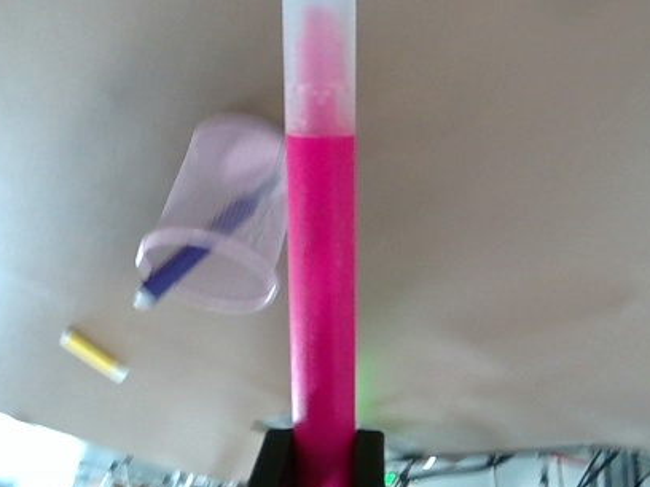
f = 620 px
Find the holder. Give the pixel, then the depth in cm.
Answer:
column 246, row 161, 40cm
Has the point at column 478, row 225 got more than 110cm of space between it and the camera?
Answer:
no
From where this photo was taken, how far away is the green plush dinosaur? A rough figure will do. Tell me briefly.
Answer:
I can't tell, because I don't see any green plush dinosaur.
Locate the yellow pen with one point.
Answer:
column 94, row 352
